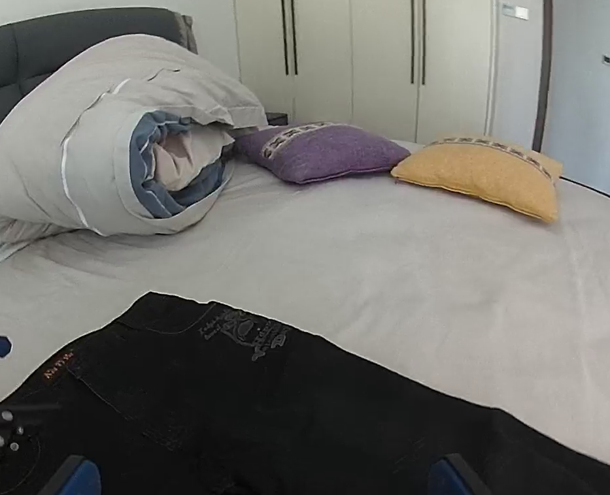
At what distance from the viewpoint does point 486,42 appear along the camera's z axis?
177.3cm

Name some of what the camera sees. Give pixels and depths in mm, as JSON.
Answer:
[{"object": "rolled grey duvet", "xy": [106, 151], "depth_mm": 539}]

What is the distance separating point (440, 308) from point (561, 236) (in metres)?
0.457

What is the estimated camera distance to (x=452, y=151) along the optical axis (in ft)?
3.110

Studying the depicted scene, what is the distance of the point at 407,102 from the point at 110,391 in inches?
81.25

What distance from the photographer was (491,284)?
587 mm

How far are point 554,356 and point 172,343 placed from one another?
48.3 centimetres

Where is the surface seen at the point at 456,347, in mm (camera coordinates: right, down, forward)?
(190, 115, 464)

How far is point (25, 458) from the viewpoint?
0.880 ft

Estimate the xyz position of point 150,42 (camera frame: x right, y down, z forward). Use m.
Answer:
(-0.379, -0.567, 0.917)

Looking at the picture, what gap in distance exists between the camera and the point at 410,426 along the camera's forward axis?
348mm

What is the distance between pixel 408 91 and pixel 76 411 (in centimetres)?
210.8

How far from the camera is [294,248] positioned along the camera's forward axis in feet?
2.160

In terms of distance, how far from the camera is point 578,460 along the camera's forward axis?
29.2cm

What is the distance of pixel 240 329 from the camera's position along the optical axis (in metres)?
0.451

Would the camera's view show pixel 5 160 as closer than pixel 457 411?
No

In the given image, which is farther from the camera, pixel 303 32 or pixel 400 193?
pixel 303 32

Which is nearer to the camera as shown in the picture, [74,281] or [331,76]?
[74,281]
